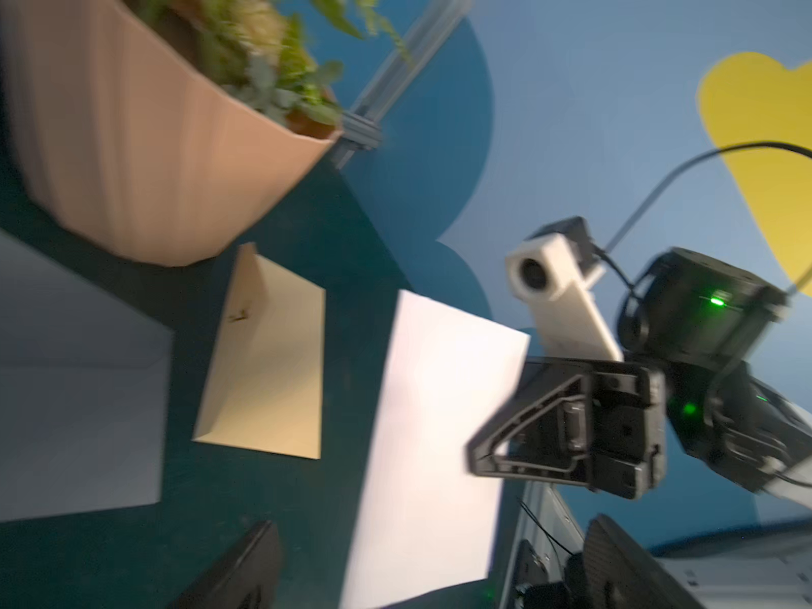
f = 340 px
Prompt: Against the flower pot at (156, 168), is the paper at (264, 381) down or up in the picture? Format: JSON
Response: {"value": "down"}

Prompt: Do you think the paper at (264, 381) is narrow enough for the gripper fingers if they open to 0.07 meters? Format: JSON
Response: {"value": false}

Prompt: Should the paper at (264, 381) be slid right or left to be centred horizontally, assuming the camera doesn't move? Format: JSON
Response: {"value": "right"}

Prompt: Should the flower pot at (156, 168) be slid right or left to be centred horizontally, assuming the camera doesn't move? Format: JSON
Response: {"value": "right"}

